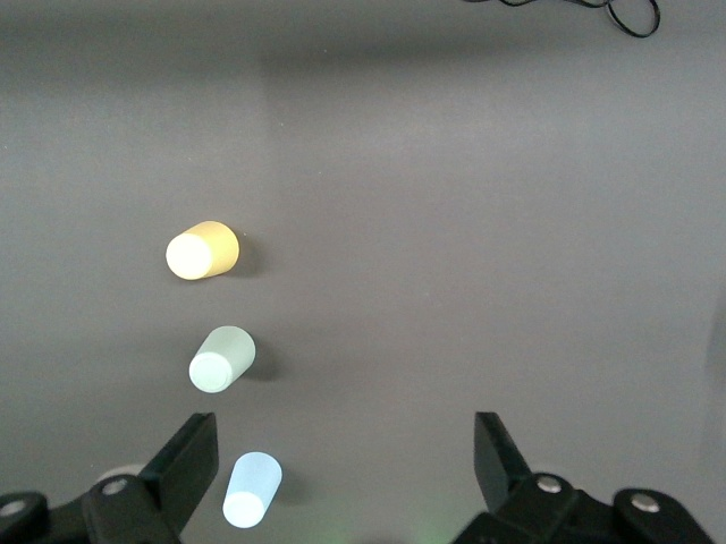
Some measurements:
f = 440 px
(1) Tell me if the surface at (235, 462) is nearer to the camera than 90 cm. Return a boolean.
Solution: True
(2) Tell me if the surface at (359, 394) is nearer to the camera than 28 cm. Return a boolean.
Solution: False
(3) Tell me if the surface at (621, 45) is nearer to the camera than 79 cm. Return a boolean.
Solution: True
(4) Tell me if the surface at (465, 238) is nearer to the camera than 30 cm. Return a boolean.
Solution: False
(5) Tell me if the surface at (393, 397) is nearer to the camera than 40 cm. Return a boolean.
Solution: False
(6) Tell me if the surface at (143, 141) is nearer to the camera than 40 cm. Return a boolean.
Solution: False
